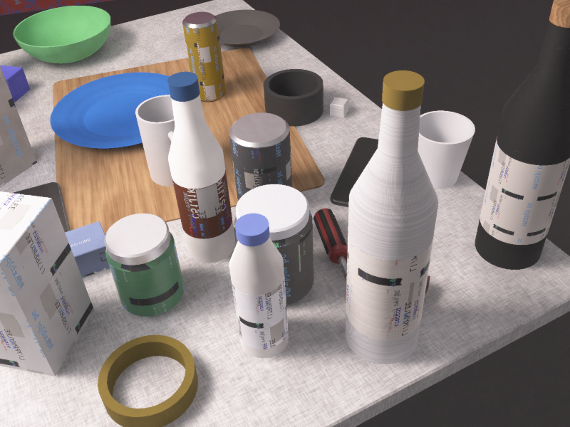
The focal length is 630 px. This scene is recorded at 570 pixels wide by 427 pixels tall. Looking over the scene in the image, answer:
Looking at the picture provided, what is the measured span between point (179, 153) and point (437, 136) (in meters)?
0.373

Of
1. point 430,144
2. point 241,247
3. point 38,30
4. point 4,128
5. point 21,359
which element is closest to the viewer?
point 241,247

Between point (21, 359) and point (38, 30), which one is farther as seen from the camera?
point (38, 30)

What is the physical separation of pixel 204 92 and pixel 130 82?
145mm

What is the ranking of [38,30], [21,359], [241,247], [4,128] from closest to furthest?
[241,247], [21,359], [4,128], [38,30]

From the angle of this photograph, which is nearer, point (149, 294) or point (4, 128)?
point (149, 294)

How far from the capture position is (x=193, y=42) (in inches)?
37.59

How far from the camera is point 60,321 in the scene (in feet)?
2.091

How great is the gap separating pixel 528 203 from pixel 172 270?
381mm

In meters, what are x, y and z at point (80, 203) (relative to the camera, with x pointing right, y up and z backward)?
(-0.275, 0.013, -0.845)

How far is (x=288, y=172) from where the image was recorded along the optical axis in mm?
793

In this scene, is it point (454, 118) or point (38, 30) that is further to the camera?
point (38, 30)

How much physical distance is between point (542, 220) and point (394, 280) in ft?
0.738

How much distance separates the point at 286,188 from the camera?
66.8 centimetres

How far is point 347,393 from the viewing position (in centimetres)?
61.1

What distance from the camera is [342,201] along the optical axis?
81.6 centimetres

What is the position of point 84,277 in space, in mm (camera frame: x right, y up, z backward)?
(-238, -76, -744)

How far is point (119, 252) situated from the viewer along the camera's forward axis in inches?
25.00

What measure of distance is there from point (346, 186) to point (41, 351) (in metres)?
0.427

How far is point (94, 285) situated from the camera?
73.5 cm

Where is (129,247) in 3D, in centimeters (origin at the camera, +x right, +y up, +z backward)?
(-15.9, -3.4, -64.0)

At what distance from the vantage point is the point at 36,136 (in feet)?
3.212

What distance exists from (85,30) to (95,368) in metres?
0.796
